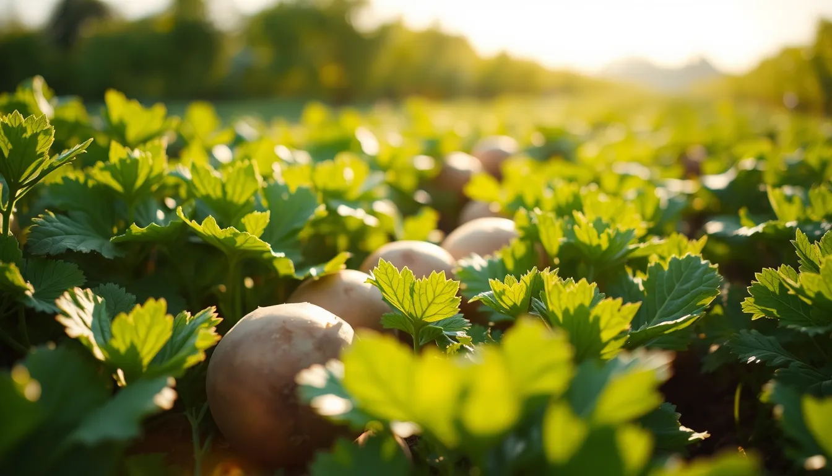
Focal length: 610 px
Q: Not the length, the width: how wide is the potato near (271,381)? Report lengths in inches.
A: 3.1 inches.
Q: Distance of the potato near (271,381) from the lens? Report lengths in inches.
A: 13.2 inches.
